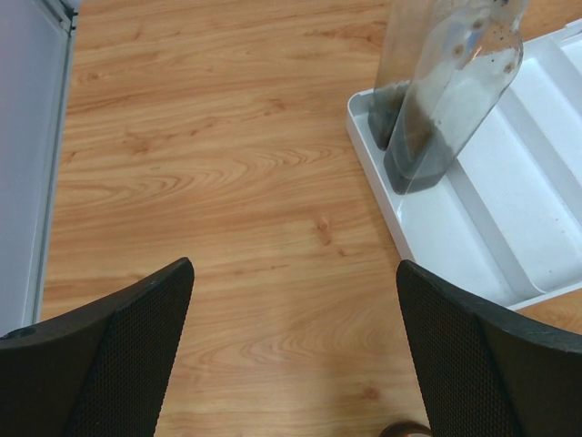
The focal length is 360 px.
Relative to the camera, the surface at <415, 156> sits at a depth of 0.334 m.
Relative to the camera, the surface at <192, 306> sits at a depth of 0.378 m.
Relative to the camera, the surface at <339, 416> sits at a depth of 0.335 m.
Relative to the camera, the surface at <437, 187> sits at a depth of 0.400 m.
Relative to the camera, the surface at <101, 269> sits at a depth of 0.399 m.
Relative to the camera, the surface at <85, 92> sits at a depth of 0.485 m.
